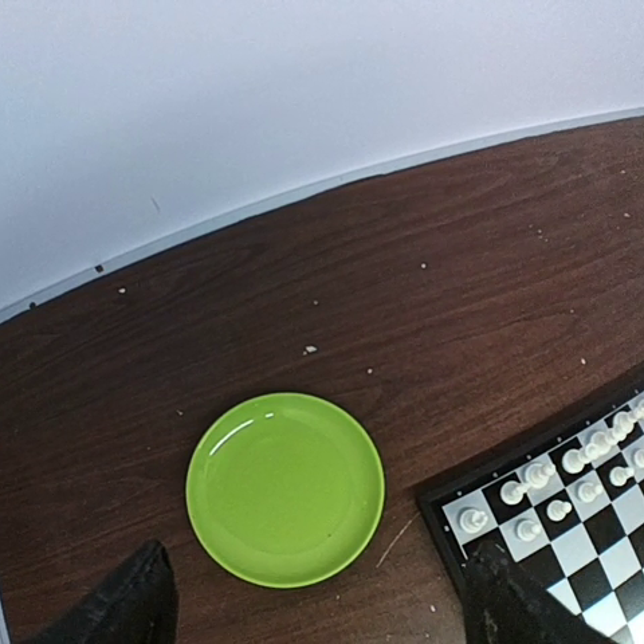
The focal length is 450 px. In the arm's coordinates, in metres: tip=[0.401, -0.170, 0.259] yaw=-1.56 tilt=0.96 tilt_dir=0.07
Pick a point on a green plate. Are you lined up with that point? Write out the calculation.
Green plate: pixel (286, 472)
Where the gripper would land if it went straight down: (347, 574)
Offset right in the picture ≈ -0.046 m
Offset up in the picture ≈ 0.079 m
Picture right, in the arm's axes = (cos(yaw), sin(yaw)) = (cos(-1.56), sin(-1.56)) = (0.011, -1.000)
Picture up, in the arm's axes = (-sin(yaw), cos(yaw)) = (1.000, 0.011)
Move = offset right × picture right + offset up × picture up = -0.046 × (0.011, -1.000) + 0.079 × (1.000, 0.011) = (0.078, 0.047) m
Goal = tip + move = (0.401, -0.170) + (0.078, 0.047) = (0.479, -0.123) m
Length of the move = √(0.078² + 0.047²) = 0.091 m
Lined up (within 0.02 m)? 0.091 ≥ 0.02, so no
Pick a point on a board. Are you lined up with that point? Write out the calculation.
Board: pixel (639, 557)
Where the gripper would land if it went straight down: (347, 574)
Offset right in the picture ≈ 0.235 m
Offset up in the picture ≈ -0.018 m (measured parallel to the ground, though from here the point appears above the landing spot)
Picture right, in the arm's axes = (cos(yaw), sin(yaw)) = (cos(-1.56), sin(-1.56)) = (0.011, -1.000)
Picture up, in the arm's axes = (-sin(yaw), cos(yaw)) = (1.000, 0.011)
Move = offset right × picture right + offset up × picture up = 0.235 × (0.011, -1.000) + (-0.018) × (1.000, 0.011) = (-0.015, -0.235) m
Goal = tip + move = (0.401, -0.170) + (-0.015, -0.235) = (0.386, -0.405) m
Length of the move = √((-0.015)² + (-0.235)²) = 0.235 m
Lined up (within 0.02 m)? 0.235 ≥ 0.02, so no
